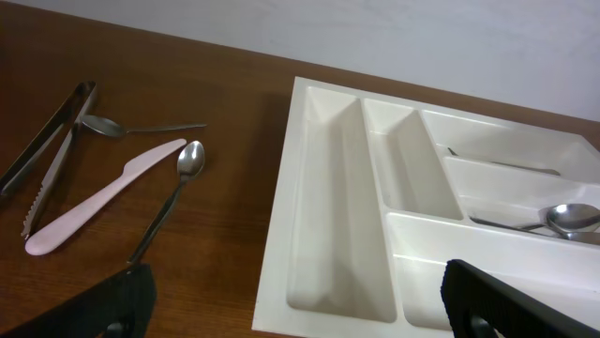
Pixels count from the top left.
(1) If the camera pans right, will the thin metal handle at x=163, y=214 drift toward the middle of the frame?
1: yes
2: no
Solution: 2
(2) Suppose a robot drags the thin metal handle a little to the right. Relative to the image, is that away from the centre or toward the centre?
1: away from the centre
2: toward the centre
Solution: 2
